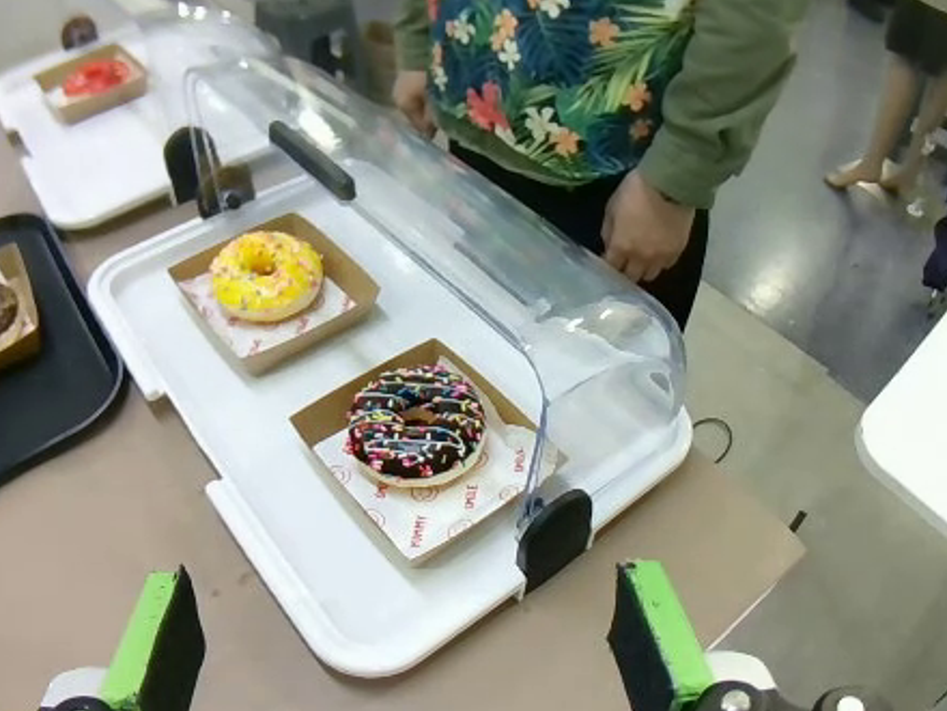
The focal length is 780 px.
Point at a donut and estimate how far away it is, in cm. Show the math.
Pixel: (418, 427)
Opposite edges: (347, 426), (485, 426)
Size in pixels = 485 - 347 = 138 px
True size: about 9.2 cm
Depth = focal length * true size / size in pixels = 780 * 9.2 / 138 = 52.0 cm
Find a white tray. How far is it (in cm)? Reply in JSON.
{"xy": [371, 612], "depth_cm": 45.0}
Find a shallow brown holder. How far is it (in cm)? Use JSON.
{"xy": [3, 354], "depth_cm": 58.2}
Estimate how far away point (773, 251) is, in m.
2.036
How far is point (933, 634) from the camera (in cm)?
123.0
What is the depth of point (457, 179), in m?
0.488
